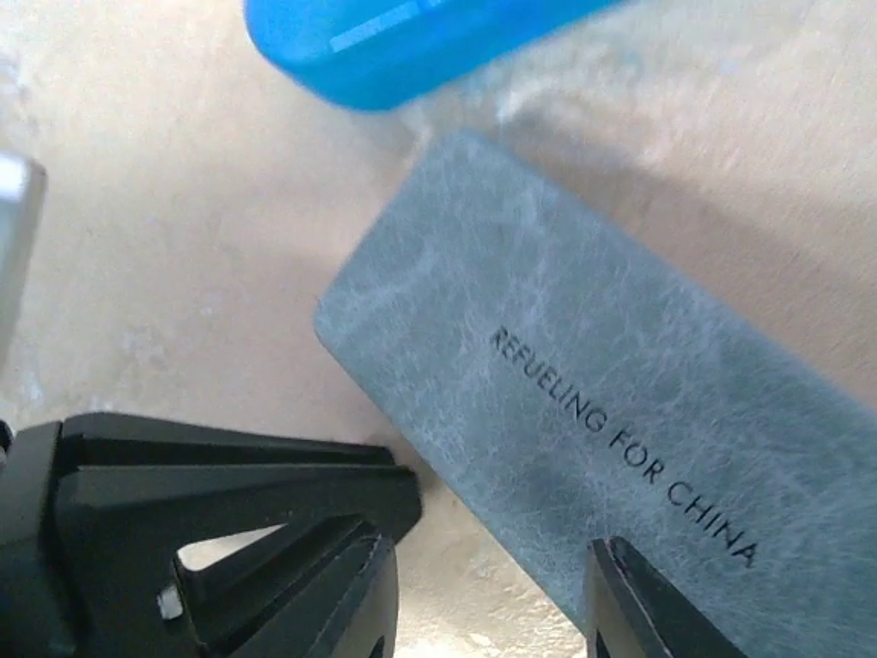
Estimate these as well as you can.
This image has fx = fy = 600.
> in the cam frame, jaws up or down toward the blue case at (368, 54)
up
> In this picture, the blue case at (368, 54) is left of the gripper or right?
left
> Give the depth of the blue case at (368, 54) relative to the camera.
0.166 meters
